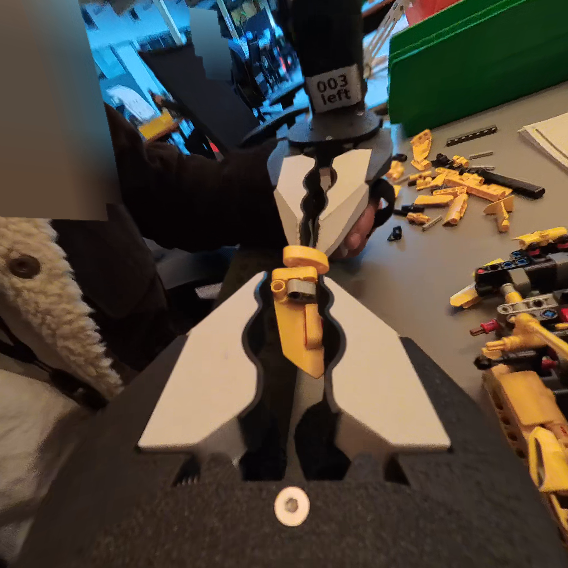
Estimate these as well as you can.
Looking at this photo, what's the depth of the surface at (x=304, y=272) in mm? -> 144 mm.
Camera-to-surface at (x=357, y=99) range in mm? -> 243 mm.
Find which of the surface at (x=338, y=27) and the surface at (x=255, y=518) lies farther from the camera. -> The surface at (x=338, y=27).
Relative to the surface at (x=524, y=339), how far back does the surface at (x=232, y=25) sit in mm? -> 4968 mm.
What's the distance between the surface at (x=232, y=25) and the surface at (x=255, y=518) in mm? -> 6611 mm.
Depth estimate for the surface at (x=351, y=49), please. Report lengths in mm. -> 211 mm.
